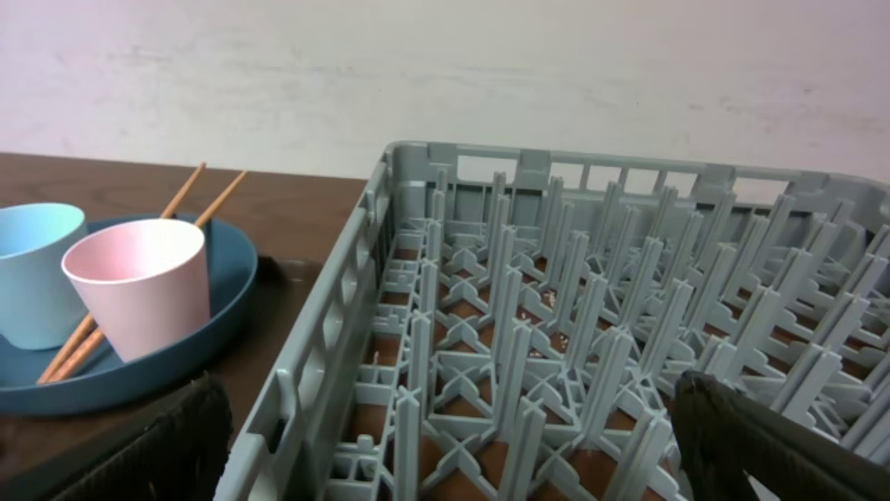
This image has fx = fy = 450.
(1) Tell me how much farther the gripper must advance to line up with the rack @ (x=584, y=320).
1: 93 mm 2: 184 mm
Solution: 2
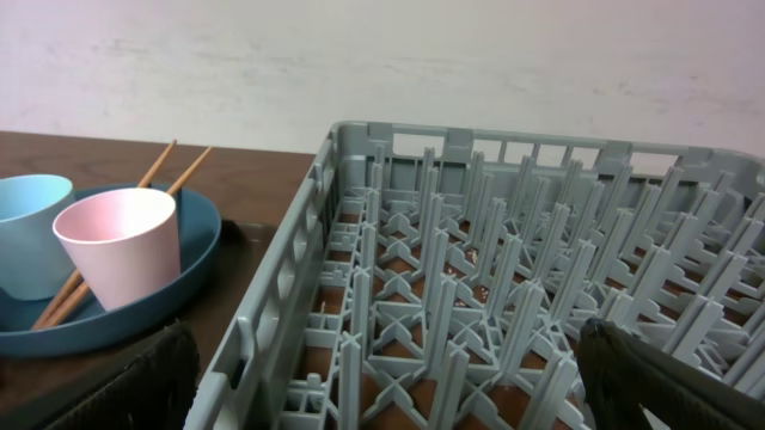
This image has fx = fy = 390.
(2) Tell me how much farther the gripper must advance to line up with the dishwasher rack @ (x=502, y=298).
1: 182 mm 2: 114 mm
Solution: 1
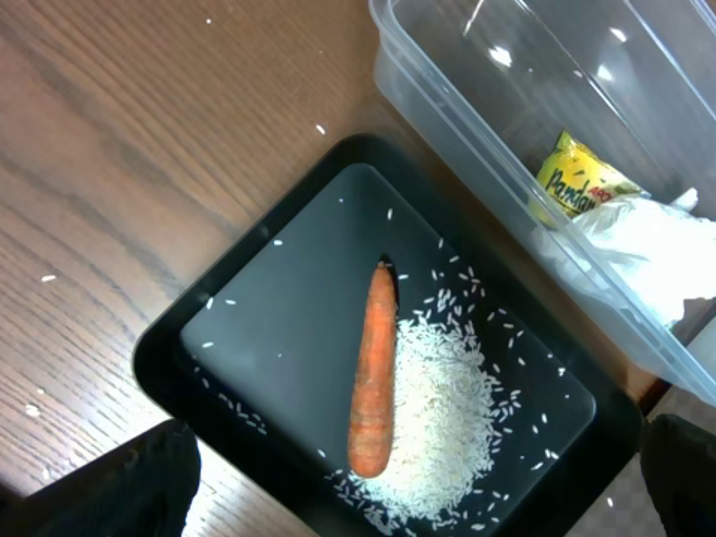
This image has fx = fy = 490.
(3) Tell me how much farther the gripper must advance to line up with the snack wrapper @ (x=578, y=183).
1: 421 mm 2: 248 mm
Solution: 2
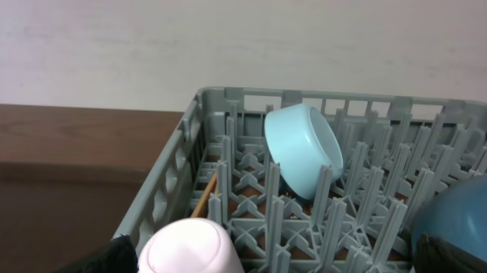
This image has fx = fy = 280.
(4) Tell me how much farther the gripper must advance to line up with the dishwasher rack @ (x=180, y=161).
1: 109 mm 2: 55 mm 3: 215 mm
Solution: 3
